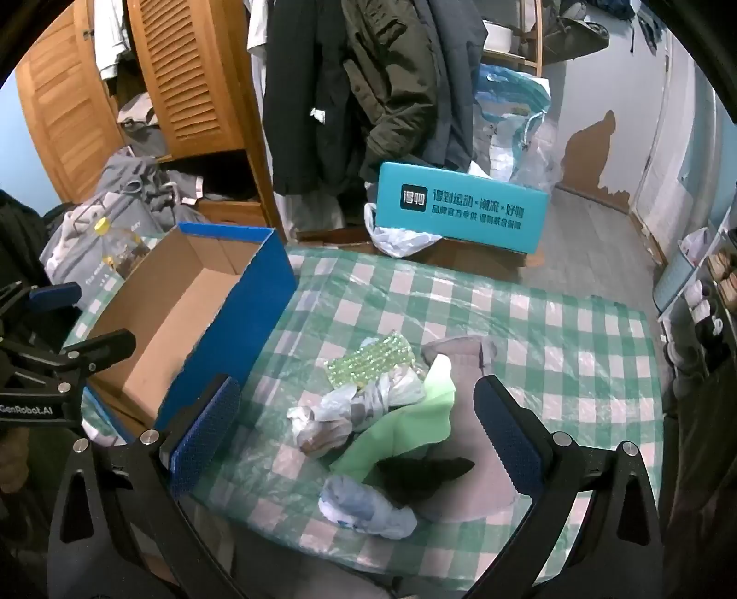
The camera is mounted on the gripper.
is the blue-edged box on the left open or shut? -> it's open, and you can see its bare brown inside.
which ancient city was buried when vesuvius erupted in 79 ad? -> pompeii
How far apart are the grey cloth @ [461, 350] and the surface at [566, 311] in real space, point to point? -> Approximately 21.0 centimetres.
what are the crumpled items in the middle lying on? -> a table with a checked cover
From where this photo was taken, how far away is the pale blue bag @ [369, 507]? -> Looks like 19.6 centimetres.
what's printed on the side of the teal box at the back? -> it has dark chinese writing and a black square logo on it.
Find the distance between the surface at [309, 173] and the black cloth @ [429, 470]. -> Just about 63.3 centimetres.
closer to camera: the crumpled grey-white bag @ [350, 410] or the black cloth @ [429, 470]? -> The black cloth is in front.
